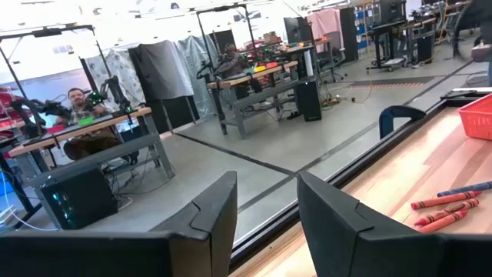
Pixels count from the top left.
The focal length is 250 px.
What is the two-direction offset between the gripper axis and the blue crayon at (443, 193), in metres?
You'd move 0.266 metres right and 0.134 metres down.
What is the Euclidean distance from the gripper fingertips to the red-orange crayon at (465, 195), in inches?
Distance is 14.4 inches.
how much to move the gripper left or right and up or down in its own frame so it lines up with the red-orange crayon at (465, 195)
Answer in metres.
Go 0.284 metres right and 0.129 metres down.
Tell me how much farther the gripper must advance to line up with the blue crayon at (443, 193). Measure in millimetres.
Close to 207 millimetres.
